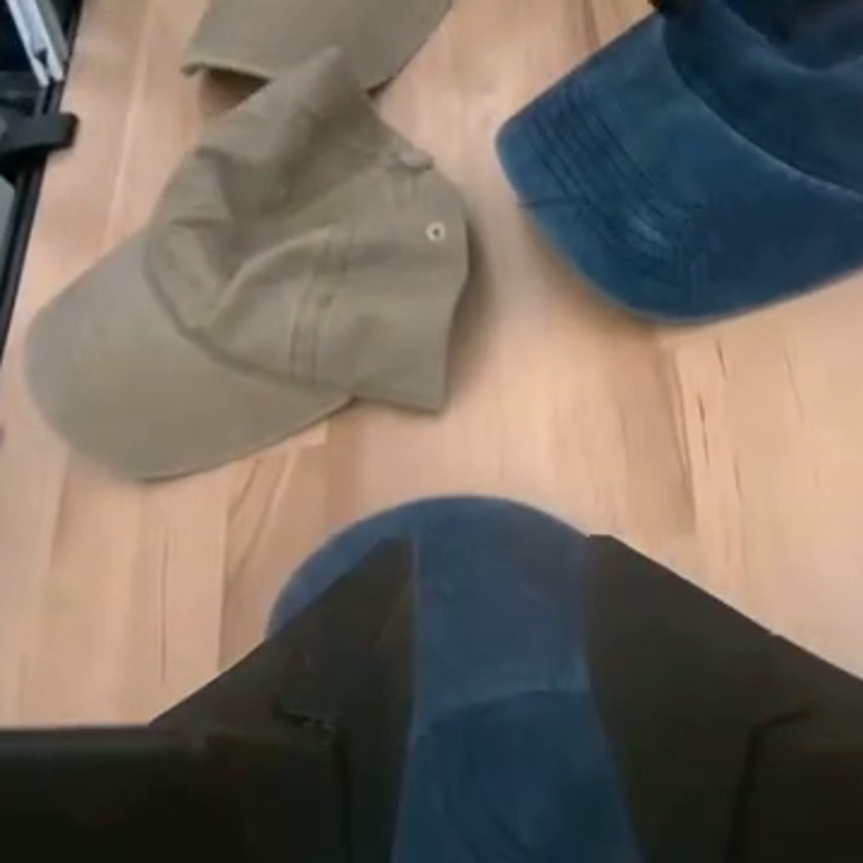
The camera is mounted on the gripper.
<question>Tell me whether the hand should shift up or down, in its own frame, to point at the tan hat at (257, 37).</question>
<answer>Up.</answer>
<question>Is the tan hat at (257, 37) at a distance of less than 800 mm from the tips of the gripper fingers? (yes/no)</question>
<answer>Yes.</answer>
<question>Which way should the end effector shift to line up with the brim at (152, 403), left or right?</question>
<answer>Left.</answer>
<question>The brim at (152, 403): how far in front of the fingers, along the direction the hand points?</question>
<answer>~0.219 m.</answer>
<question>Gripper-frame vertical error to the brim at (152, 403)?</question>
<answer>0.048 m down.</answer>
